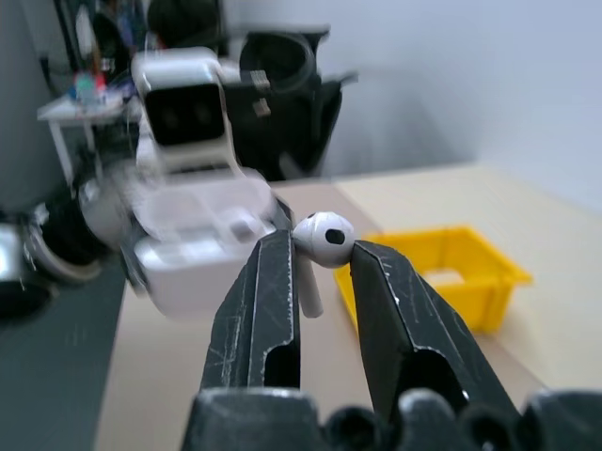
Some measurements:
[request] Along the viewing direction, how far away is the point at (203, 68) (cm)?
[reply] 18.8
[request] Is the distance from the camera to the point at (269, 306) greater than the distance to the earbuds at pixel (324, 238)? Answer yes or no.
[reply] no
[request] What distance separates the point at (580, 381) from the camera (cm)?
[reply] 32.8
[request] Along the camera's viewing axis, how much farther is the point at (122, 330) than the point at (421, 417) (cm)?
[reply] 34.9
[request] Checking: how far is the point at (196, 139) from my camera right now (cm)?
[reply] 20.3
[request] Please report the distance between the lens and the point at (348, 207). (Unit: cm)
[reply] 67.3
